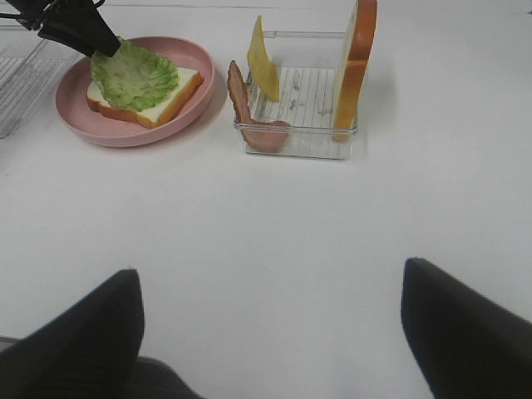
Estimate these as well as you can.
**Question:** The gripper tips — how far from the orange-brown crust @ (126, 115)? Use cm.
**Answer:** 44.7 cm

